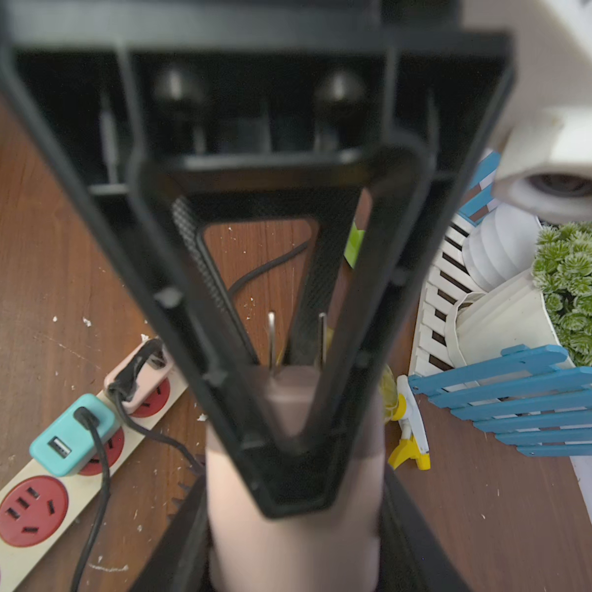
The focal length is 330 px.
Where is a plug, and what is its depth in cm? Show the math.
Location: (62, 449)
Edge pixels: (57, 419), (93, 455)
Apparent span = √((93 − 57)² + (455 − 419)²) = 51 px
Real span ≈ 3.0 cm
Distance from the camera = focal length × real span / apparent span = 330 × 3.0 / 51 = 19.4 cm
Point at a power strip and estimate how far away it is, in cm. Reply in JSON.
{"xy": [35, 506], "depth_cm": 21.7}
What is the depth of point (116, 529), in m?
0.24
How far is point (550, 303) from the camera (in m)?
0.31
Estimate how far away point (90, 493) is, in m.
0.23
